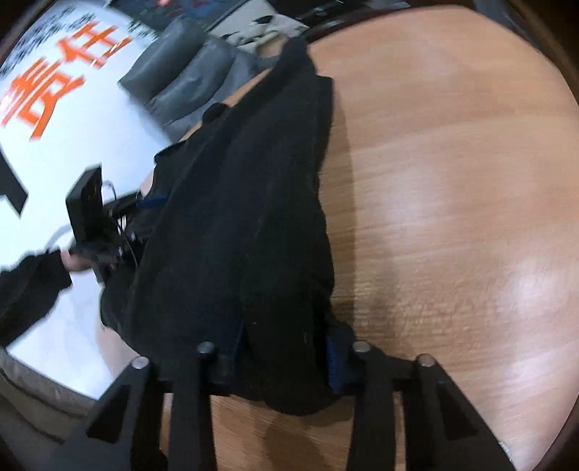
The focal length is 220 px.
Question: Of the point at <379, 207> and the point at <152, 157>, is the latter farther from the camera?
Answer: Yes.

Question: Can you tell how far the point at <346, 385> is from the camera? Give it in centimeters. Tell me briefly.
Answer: 6.0 centimeters.

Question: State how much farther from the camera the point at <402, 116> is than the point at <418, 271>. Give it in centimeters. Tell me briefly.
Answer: 3.1 centimeters.

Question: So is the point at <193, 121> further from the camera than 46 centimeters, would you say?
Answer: Yes.

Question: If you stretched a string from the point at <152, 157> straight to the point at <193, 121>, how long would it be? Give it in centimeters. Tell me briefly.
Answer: I'd say 32.0 centimeters.

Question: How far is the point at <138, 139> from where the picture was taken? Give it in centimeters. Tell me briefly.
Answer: The point at <138, 139> sits about 96.6 centimeters away.

